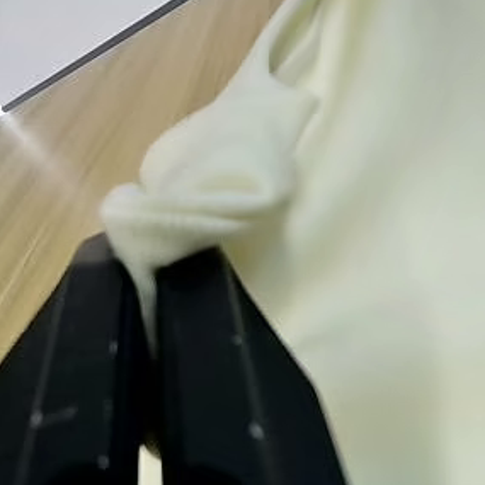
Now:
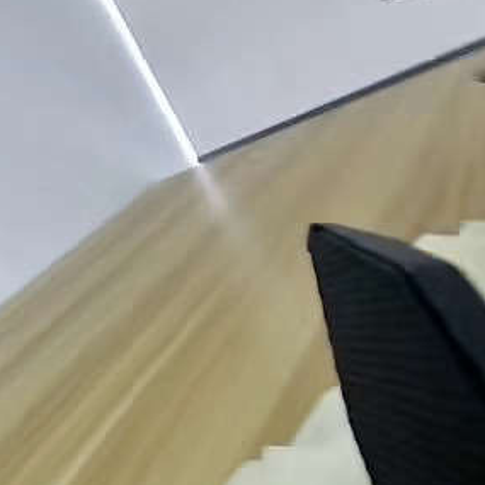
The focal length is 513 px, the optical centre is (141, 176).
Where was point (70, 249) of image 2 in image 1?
out of view
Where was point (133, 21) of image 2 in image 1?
out of view
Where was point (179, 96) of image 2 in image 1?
out of view
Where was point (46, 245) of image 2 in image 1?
out of view
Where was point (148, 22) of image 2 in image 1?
out of view
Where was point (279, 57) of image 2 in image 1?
out of view
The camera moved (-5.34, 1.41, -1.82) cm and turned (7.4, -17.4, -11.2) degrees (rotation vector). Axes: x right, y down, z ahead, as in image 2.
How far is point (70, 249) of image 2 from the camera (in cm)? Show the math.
In image 1: out of view, so can't triangulate
Depth by eye ≈ 84.0 cm
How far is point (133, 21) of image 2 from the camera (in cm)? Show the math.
In image 1: out of view, so can't triangulate
Depth by eye ≈ 96.9 cm
